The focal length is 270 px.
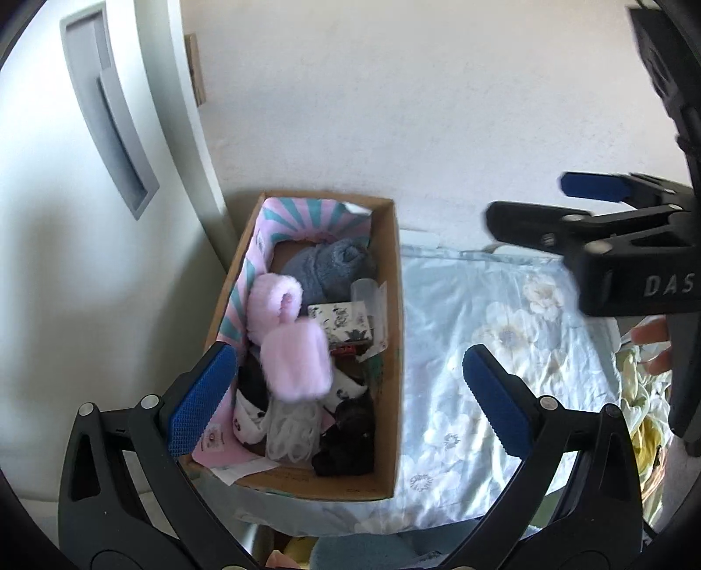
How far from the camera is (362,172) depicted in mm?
317

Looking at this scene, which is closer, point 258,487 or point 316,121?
point 258,487

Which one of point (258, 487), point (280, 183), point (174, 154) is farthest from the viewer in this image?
point (280, 183)

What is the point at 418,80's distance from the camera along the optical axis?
209 mm

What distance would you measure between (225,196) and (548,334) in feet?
1.779

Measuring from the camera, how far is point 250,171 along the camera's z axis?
306mm

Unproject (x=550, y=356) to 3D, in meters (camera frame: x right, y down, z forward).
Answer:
(0.329, 0.119, 0.336)

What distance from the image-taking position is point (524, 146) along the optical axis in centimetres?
25.3

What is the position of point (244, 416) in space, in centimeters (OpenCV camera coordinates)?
(-10.6, 13.6, 23.7)

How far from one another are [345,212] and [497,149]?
0.214 meters

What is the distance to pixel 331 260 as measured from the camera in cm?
30.2

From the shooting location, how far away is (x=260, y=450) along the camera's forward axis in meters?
0.236

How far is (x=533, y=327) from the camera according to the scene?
0.360 metres

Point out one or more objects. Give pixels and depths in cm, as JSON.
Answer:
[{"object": "cardboard box", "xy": [391, 350], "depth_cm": 24.1}]

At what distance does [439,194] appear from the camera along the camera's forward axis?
1.102 feet

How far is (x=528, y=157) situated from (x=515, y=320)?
246mm

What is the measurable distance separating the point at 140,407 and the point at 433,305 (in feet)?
1.191

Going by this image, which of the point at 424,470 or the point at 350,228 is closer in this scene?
the point at 424,470
